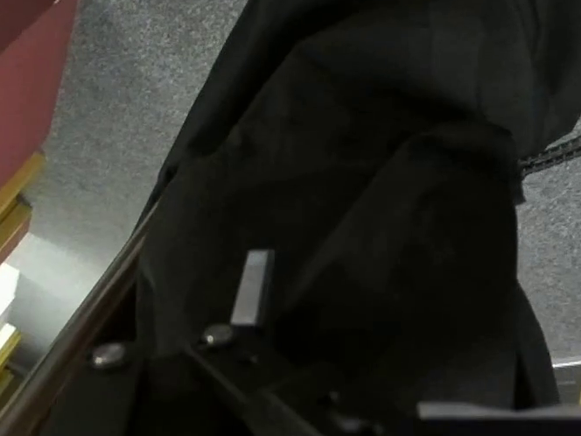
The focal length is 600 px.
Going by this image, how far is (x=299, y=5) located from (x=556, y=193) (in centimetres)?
188.4

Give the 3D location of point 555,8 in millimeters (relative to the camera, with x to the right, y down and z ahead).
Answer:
(171, -135, 374)

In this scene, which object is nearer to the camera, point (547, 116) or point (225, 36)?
point (547, 116)

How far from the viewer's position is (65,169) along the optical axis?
3626 mm

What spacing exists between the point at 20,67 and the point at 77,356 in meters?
2.140

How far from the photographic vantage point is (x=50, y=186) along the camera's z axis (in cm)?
393.6

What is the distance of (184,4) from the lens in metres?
2.051

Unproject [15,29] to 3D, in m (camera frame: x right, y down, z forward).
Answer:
(-0.895, -0.618, 1.989)

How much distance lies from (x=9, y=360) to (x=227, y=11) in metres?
5.342

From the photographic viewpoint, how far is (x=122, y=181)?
3.414 m

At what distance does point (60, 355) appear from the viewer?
1.139 feet

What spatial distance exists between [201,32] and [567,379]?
2400 mm

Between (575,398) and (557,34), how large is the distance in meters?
3.127

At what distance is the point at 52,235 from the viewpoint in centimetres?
473.4

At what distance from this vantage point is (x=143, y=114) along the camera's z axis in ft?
8.979

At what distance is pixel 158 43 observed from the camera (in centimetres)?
228.2

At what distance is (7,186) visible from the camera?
333.9 cm

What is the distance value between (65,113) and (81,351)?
116.03 inches

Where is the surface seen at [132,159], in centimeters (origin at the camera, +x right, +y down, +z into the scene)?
(-81.3, -30.4, 314.2)
